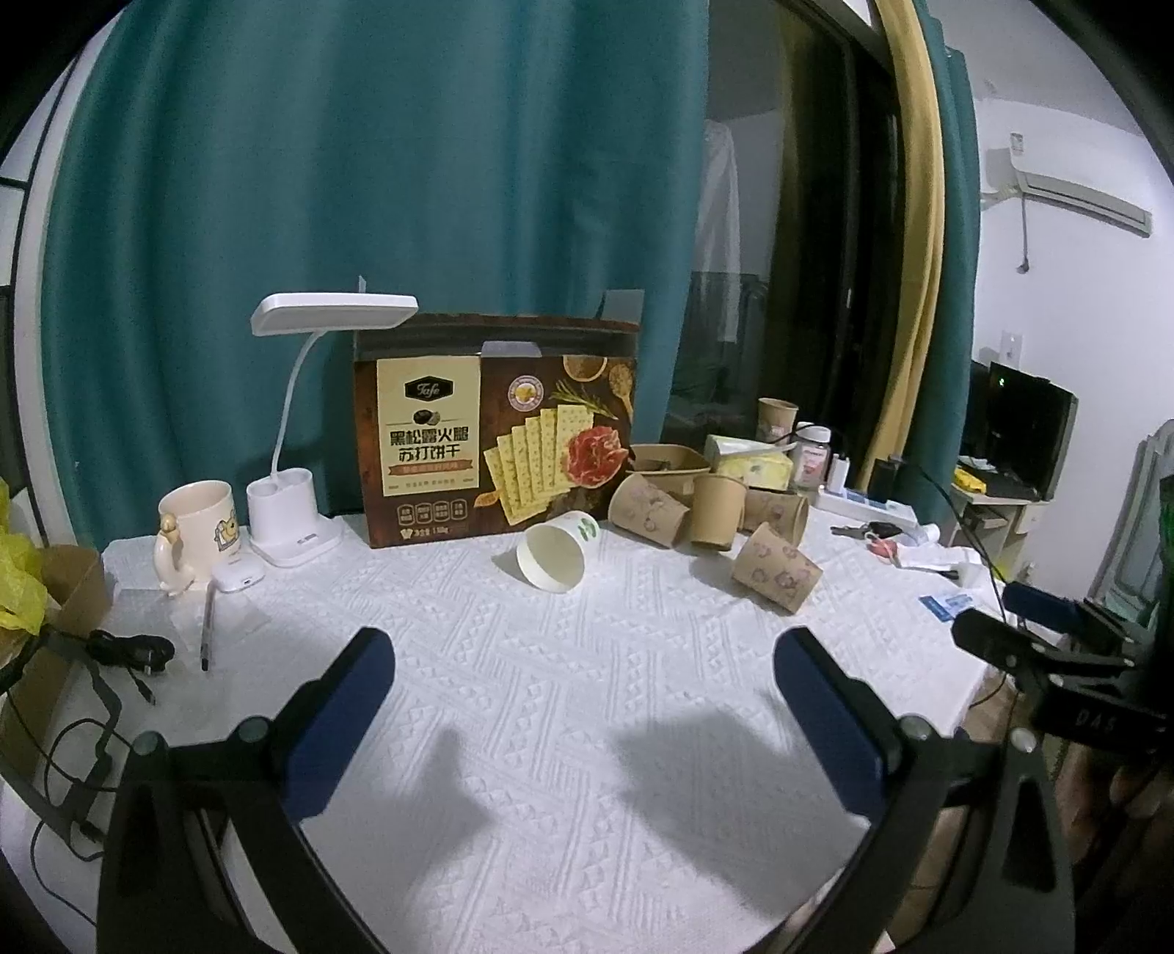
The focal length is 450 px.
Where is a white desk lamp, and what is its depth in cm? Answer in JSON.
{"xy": [287, 528], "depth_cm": 43.4}
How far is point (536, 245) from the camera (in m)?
0.543
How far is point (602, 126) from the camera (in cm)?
45.1
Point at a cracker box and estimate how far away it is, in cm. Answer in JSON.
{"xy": [486, 422], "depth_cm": 47.5}
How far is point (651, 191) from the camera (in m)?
0.497
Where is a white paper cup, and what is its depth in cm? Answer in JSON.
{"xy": [556, 551], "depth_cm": 44.2}
